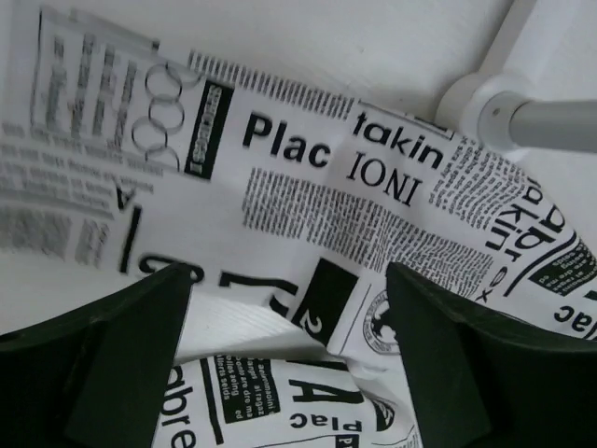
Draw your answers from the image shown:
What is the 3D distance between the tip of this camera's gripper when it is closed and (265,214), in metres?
0.09

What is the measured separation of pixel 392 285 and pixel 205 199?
0.13 meters

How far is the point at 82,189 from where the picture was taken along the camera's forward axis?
21.2cm

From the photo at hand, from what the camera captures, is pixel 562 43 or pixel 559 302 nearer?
pixel 562 43

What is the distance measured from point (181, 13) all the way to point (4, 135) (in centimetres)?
11.8

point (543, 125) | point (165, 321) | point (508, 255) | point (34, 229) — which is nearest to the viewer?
point (165, 321)

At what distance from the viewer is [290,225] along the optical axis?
240 millimetres

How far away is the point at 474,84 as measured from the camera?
21.5 cm

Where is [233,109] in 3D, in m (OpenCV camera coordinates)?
(-0.039, -0.070, 0.213)

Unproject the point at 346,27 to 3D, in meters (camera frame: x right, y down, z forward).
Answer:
(0.027, -0.118, 0.212)

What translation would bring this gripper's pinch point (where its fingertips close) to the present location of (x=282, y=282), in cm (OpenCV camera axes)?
(-0.7, 2.0, 10.0)

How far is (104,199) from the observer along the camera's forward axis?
0.22 meters

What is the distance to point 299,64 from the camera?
0.21 m

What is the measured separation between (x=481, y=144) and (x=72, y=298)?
269 mm

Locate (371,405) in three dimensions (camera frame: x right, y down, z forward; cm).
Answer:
(5.6, 14.0, 28.9)

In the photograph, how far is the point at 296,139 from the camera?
224 millimetres

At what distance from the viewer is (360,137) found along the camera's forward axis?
23.1cm

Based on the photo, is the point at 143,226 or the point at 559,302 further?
the point at 559,302

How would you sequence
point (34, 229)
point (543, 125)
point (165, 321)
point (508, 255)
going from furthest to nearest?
1. point (508, 255)
2. point (34, 229)
3. point (543, 125)
4. point (165, 321)

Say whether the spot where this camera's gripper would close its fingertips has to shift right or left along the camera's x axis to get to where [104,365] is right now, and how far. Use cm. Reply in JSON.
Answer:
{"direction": "left", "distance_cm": 4.1}

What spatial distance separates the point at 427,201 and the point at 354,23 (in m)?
0.12

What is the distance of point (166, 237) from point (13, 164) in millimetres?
91

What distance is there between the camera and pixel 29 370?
6.2 centimetres

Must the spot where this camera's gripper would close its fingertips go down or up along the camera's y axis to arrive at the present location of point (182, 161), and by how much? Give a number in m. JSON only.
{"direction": "up", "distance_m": 0.056}

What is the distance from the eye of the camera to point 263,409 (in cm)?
27.5

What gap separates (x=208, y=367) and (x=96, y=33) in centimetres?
21.8
